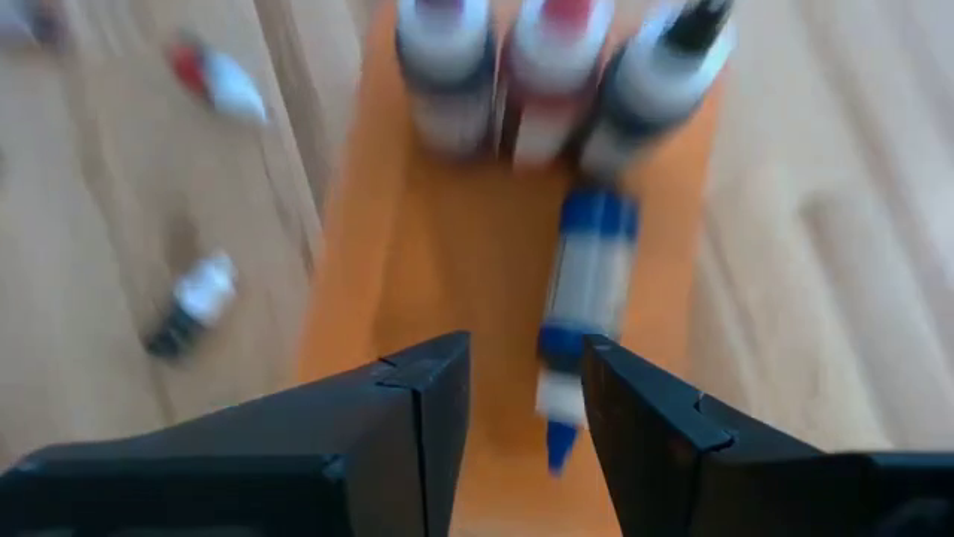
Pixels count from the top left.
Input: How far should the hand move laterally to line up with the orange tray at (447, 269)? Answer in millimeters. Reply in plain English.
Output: The horizontal offset in the image from the tool tip to the orange tray at (447, 269) is 29mm left.
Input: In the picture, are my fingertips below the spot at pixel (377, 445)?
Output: No.
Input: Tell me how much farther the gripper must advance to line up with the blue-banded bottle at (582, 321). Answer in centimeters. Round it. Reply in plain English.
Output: Counting only the direction the gripper points, the blue-banded bottle at (582, 321) is ahead of the jaw tips by 8cm.
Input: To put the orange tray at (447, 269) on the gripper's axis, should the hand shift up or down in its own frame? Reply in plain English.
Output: In gripper coordinates, pointing straight at the orange tray at (447, 269) requires the gripper to move down.
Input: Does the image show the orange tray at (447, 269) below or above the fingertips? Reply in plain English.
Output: In the image, the orange tray at (447, 269) is above the fingertips.
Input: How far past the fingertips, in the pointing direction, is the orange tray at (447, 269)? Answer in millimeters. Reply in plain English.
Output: Moving straight along its axis, the tool tip reaches the level of the orange tray at (447, 269) after 118mm.
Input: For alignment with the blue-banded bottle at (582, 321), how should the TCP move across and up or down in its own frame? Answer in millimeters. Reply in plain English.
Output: The in-plane displacement from the gripper axis to the blue-banded bottle at (582, 321) amounts to 27mm right and 31mm down.
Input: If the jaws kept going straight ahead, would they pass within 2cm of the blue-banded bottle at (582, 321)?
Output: no
